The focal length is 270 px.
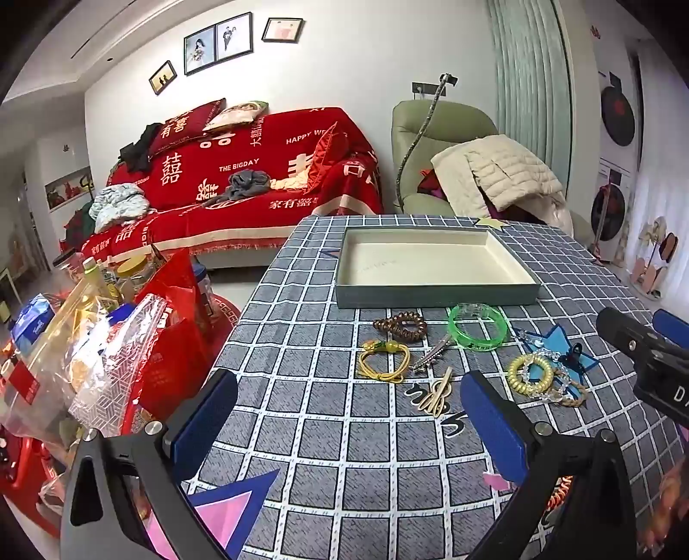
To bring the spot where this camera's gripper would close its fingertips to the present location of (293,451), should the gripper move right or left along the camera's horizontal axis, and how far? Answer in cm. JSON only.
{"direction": "left", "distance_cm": 4.3}

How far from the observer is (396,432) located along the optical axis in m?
0.196

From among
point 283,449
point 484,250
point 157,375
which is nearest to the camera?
point 283,449

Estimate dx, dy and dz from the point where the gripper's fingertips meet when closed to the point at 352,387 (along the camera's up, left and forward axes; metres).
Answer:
(-0.053, -0.005, 0.109)

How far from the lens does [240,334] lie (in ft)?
1.011

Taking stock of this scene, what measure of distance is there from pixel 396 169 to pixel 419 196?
441mm

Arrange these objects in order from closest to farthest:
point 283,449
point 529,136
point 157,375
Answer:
point 283,449 < point 157,375 < point 529,136

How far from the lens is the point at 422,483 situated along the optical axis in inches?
6.13

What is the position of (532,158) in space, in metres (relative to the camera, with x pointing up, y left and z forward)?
(0.552, -0.747, 0.777)

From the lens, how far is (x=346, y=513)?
0.462ft

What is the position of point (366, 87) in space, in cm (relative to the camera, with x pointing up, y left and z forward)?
(149.7, -13.6, 148.6)

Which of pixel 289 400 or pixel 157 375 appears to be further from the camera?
pixel 157 375

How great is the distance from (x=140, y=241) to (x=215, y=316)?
1180 millimetres

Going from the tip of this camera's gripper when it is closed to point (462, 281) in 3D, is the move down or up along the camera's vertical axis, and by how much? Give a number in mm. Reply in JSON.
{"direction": "up", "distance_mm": 56}

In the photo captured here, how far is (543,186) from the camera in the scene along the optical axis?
2.395 ft

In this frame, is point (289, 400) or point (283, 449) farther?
point (289, 400)

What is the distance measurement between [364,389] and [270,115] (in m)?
1.915

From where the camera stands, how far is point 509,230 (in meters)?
0.566

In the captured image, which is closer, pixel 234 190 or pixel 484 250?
pixel 484 250

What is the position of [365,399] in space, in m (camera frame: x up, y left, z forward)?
(-0.095, -0.016, 0.227)

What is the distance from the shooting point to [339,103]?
5.127 feet

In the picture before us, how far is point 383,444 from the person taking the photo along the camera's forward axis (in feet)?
0.618

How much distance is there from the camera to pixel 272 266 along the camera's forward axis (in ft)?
1.440

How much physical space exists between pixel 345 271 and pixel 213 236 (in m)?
1.100

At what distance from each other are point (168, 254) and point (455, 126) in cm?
182.9

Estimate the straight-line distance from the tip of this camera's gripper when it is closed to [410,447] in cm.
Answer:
11.4
